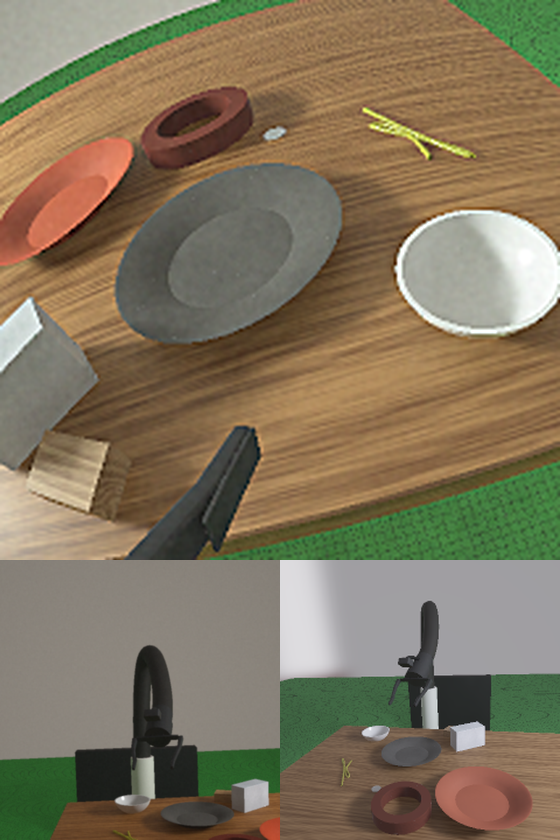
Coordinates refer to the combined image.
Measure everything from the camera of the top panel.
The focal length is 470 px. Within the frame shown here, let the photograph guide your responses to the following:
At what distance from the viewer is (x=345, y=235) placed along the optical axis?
0.305 metres

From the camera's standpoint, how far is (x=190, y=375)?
269 millimetres

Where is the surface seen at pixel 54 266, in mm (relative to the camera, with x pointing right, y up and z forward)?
(-205, 19, 400)

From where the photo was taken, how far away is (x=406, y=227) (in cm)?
29.5

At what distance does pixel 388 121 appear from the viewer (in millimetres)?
385

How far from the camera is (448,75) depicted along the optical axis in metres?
0.431

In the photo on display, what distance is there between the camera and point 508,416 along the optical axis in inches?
7.60

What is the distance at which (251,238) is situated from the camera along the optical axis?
32.5 centimetres

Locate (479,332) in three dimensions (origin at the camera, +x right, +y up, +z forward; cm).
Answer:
(8.9, -2.3, 19.8)

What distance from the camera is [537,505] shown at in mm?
680

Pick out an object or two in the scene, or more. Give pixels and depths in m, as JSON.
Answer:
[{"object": "block", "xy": [80, 474], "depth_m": 0.223}, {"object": "bowl", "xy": [479, 275], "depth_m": 0.248}, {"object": "plate", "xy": [227, 253], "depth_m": 0.322}]
